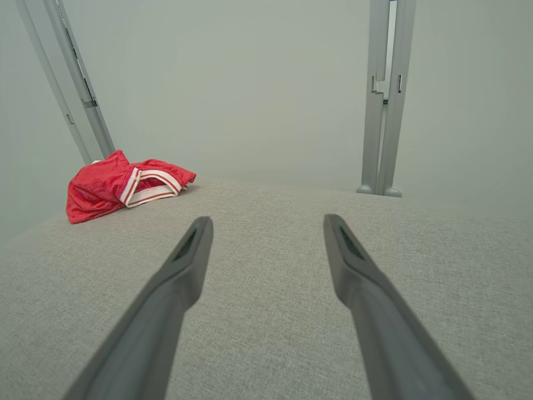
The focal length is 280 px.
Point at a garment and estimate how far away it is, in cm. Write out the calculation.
Location: (114, 183)
Edges: (68, 195), (174, 165)
Span in pixels = sqrt((174 - 68)^2 + (195 - 165)^2) = 110 px
Physical span ≈ 18.2 cm
Distance from the camera = focal length * physical span / span in pixels = 280 * 18.2 / 110 = 46.3 cm
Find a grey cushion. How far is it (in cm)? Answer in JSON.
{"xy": [517, 317], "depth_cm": 21.1}
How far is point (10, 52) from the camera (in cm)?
82.0
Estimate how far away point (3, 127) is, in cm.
82.6
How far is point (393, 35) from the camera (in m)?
0.549
